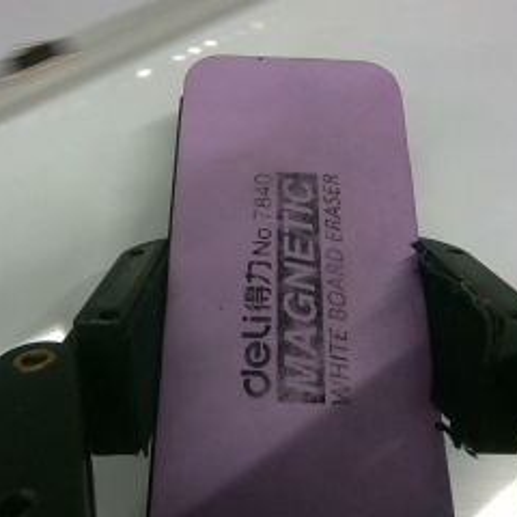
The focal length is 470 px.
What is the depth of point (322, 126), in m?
0.10
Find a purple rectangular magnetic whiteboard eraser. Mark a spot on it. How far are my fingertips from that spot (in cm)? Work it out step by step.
Where the fingertips would meet: at (285, 290), depth ≈ 11.4 cm
Purple rectangular magnetic whiteboard eraser: at (298, 436), depth ≈ 7.5 cm
Forward = object depth − fingertip depth = 7.5 − 11.4 = -3.9 cm
Right of the fingertips ≈ -0.1 cm
Down from the fingertips ≈ 2.1 cm
Total distance = √(forward² + right² + down²) = √((-3.9)² + (-0.1)² + 2.1²) = 4.4 cm
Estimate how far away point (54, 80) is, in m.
0.14
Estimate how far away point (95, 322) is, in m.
0.06
